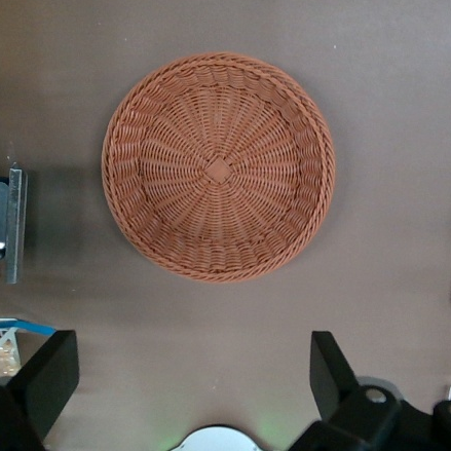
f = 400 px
The camera sees the round reddish-brown basket at (x=218, y=162) at a depth of 534 mm.
To point right at the round reddish-brown basket at (x=218, y=162), the image-frame shift for the gripper is up.
